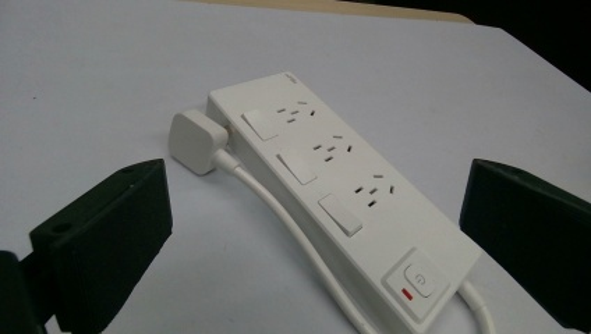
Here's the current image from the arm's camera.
Operator: Does pixel (239, 290) lie beyond 20 centimeters of the camera? Yes or no?
Robot: no
Operator: So how far away from us is pixel (279, 61) in this picture?
Robot: 32.8 centimeters
Operator: Any strip in view? Yes or no?
Robot: yes
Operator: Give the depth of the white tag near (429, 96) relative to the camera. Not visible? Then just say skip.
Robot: skip
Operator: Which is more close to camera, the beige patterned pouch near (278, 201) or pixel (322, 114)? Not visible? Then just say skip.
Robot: skip
